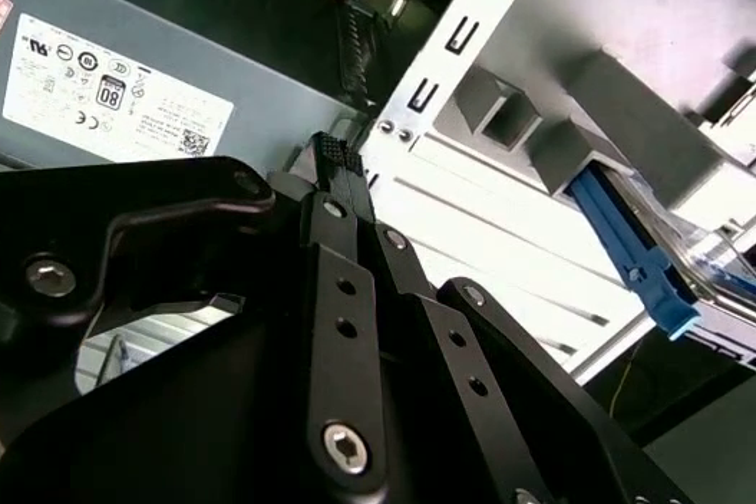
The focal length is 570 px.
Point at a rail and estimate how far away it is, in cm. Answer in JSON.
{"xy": [639, 246], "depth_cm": 28.6}
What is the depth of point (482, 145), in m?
0.38
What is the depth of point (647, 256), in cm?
27.8
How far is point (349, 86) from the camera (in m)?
0.22
